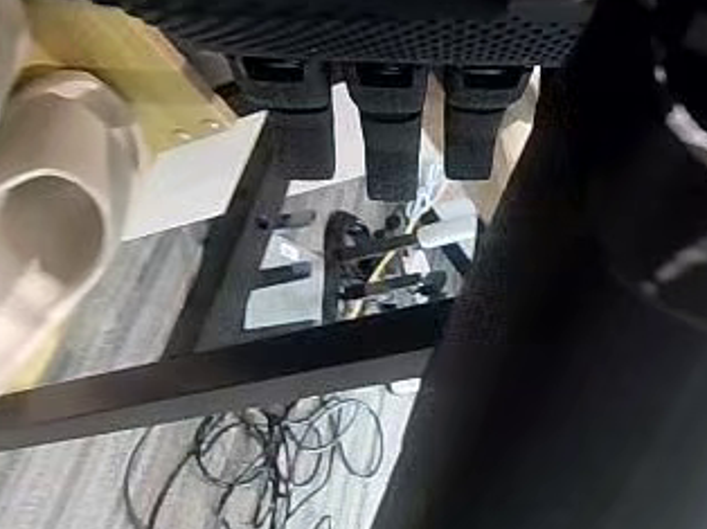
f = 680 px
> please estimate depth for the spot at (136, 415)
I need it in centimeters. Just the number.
34.5
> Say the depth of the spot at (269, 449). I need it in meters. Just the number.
1.003
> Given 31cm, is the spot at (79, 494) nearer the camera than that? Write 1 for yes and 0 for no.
0
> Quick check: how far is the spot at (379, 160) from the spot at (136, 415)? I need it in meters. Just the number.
0.220
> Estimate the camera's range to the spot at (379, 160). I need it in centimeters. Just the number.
17.5
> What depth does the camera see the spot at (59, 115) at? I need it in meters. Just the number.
0.450
